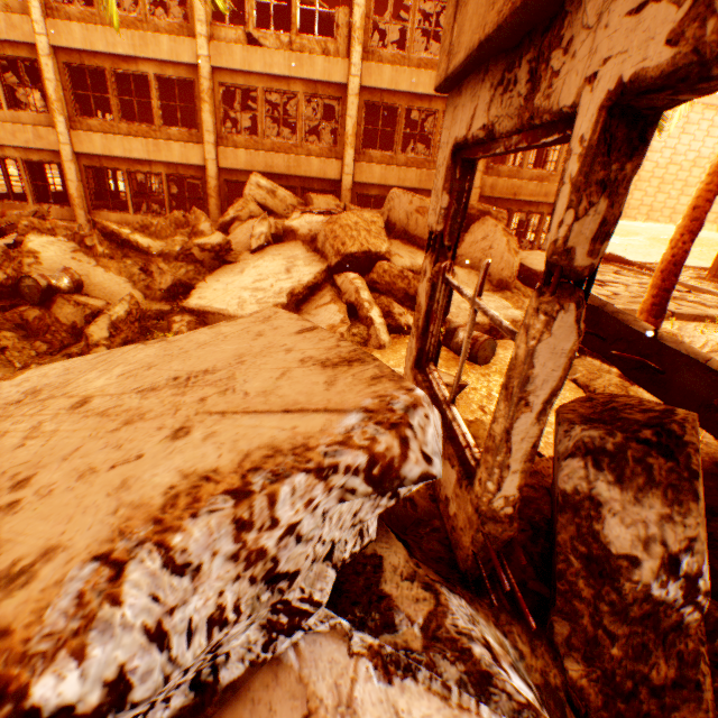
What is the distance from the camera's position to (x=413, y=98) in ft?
42.0

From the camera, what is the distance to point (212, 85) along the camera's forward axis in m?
12.3

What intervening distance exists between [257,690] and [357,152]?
597 inches

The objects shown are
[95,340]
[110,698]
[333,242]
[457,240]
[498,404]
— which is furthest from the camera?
[333,242]

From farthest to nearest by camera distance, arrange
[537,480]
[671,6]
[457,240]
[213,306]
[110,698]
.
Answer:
[213,306] → [537,480] → [457,240] → [671,6] → [110,698]

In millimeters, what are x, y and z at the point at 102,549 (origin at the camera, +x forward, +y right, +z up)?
(836, -597, -443)

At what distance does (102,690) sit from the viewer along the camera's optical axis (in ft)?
2.21

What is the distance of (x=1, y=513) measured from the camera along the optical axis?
1033mm

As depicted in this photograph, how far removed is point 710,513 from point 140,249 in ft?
36.1

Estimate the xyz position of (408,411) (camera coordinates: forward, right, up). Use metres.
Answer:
(1.02, 0.14, -0.15)

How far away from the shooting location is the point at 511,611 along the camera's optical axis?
1.72 m

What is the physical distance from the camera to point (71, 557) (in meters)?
0.84

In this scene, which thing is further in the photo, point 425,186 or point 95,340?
point 425,186

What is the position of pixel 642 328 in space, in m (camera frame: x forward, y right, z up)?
(2.86, 2.26, 0.25)

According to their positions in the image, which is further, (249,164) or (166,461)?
(249,164)

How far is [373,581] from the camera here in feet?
5.04

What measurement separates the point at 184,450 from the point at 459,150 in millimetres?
2356

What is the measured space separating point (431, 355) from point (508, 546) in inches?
55.1

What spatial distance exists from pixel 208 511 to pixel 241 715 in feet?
2.09

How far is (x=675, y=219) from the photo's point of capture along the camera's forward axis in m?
59.0

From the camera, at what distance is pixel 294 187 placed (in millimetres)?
13898

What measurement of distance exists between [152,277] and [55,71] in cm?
979
